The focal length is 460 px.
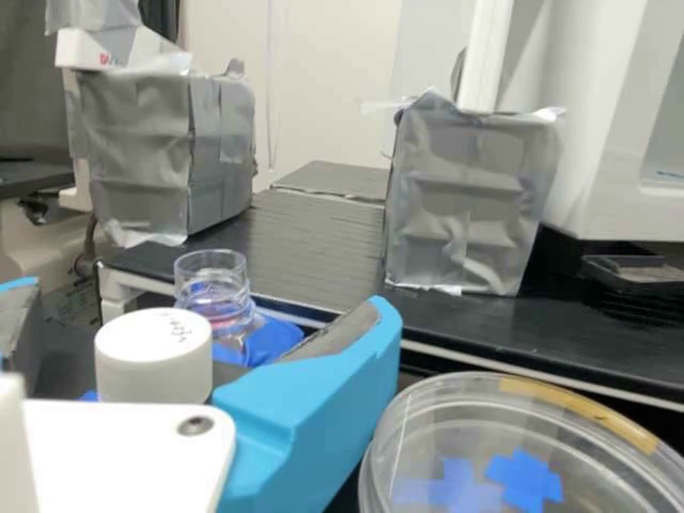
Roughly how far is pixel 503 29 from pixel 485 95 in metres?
0.036

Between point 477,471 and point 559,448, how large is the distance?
0.033 metres

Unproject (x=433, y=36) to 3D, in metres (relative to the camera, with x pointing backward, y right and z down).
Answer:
(-0.452, 0.084, -0.211)

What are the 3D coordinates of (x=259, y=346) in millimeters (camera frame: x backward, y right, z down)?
(-234, -44, 46)

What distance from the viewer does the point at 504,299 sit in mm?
297

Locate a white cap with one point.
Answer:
(154, 358)

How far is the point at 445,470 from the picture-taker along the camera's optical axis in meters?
0.141

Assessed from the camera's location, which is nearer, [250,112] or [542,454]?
[542,454]

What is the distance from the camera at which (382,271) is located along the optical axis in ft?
1.059

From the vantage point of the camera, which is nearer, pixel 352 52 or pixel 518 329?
pixel 518 329

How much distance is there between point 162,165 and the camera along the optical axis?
329mm

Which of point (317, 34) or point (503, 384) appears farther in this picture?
point (317, 34)

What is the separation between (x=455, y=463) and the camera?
144 mm

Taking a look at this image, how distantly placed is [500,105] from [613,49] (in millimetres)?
97

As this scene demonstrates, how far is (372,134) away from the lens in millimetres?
1129

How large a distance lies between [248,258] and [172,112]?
0.360 feet

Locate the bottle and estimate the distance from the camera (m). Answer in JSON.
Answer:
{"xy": [215, 289], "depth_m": 0.219}

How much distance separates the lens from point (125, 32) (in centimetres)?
33.5

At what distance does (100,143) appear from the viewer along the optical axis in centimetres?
33.7
